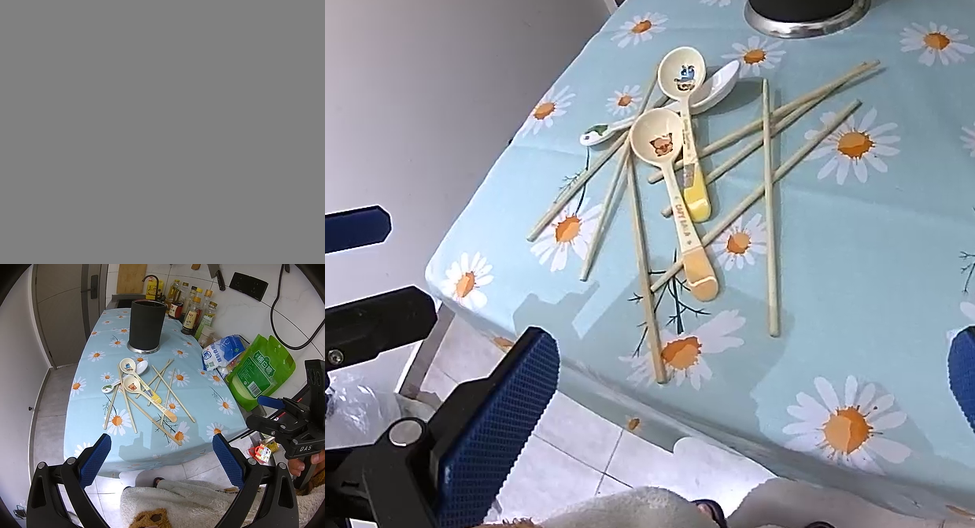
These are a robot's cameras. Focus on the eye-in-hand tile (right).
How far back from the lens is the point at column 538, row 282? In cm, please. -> 33.8cm
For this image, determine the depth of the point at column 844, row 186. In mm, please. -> 279mm
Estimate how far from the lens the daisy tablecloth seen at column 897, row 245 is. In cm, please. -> 24.8cm
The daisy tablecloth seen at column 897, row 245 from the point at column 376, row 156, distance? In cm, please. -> 143.5cm
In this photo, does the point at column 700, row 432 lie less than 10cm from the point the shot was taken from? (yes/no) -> no
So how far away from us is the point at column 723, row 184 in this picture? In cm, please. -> 31.7cm
